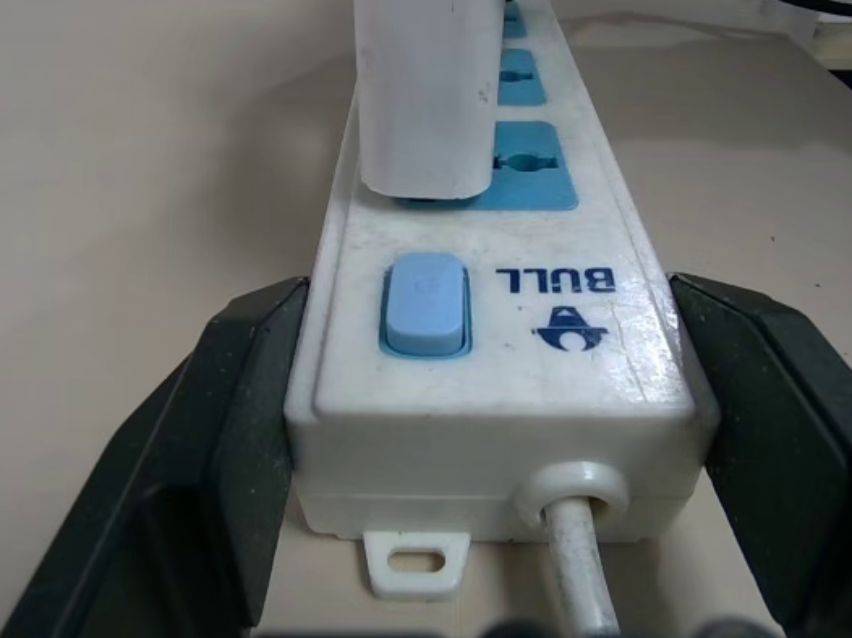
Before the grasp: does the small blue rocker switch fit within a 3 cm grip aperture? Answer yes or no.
Yes.
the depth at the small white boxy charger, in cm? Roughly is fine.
Approx. 9 cm.
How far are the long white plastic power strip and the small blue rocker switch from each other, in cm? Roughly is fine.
Approx. 1 cm.
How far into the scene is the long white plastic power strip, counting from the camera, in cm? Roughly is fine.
Approx. 9 cm.
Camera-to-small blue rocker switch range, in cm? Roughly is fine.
Approx. 9 cm.
